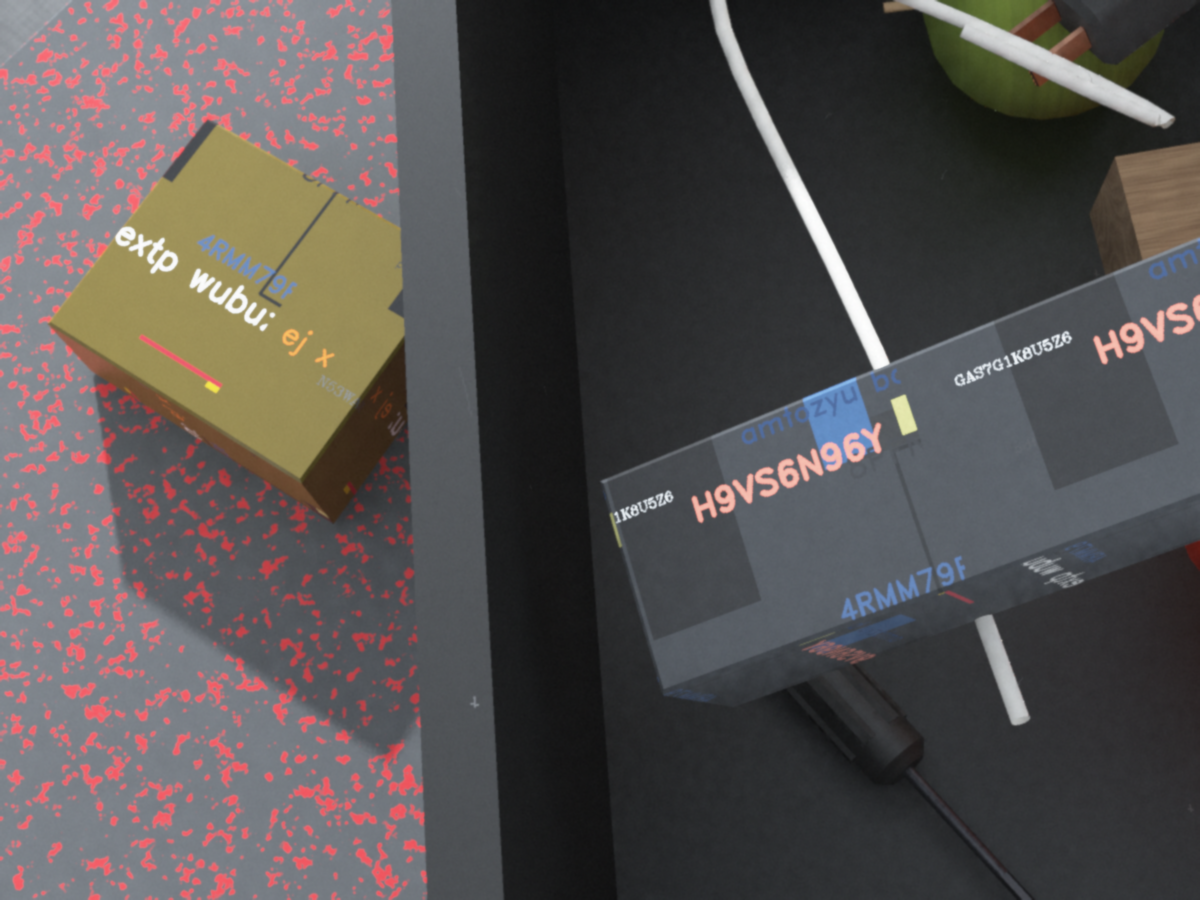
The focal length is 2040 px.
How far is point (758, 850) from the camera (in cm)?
48.9
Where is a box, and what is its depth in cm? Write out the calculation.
Position in the image: (254, 318)
Opposite edges: (189, 432), (339, 194)
Size in the image = sqrt((339 - 189)**2 + (432 - 194)**2) = 281 px
Physical size ~ 7.4 cm
Depth = focal length * physical size / size in the image = 2040 * 7.4 / 281 = 53.7 cm
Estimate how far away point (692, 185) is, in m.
0.554
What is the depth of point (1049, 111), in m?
0.517
